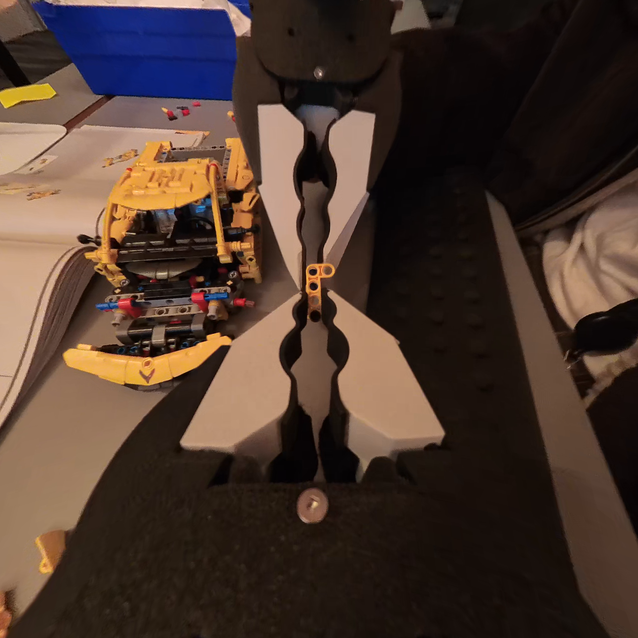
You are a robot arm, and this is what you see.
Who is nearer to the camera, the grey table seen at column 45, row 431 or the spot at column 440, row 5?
the grey table seen at column 45, row 431

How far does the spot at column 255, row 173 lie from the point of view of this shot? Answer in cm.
15.0 cm

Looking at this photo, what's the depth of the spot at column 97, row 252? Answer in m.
0.193 m

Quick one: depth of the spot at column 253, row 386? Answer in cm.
7.9 cm

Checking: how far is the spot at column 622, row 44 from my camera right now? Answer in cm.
17.4 cm

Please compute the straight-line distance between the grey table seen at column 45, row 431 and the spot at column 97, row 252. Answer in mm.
122 mm

